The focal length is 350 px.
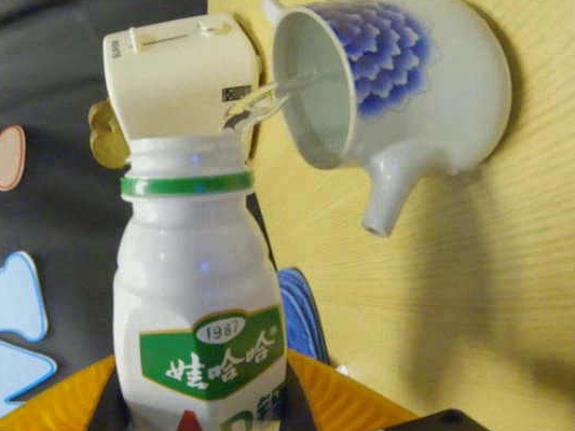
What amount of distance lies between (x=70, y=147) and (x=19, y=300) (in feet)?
1.009

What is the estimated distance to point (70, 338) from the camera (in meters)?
0.412

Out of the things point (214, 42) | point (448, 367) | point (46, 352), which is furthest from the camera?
point (46, 352)

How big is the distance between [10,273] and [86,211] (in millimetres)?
175

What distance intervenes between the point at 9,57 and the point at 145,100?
490 mm

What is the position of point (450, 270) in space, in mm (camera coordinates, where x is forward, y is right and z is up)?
(175, 92, -34)

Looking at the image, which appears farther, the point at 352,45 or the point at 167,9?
the point at 167,9

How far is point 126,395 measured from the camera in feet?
0.302

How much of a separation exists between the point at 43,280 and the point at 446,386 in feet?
1.752

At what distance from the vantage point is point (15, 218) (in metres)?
0.430

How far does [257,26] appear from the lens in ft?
1.013

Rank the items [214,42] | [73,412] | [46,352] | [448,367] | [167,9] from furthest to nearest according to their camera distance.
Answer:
1. [167,9]
2. [46,352]
3. [214,42]
4. [448,367]
5. [73,412]

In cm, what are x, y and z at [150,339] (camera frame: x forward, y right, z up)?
(8.5, -3.6, -4.0)

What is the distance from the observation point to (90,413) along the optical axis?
7.8 centimetres

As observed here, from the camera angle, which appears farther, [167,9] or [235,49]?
[167,9]

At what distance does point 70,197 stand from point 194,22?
364 millimetres

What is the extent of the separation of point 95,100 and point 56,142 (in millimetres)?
114

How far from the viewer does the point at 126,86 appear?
0.907 ft

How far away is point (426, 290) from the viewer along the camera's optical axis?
0.653 feet

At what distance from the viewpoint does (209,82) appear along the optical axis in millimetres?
310

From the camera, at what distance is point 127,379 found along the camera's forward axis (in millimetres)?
90

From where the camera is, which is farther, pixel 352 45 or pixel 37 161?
pixel 37 161

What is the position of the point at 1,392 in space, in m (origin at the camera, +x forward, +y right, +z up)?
(0.344, -0.433, -0.347)
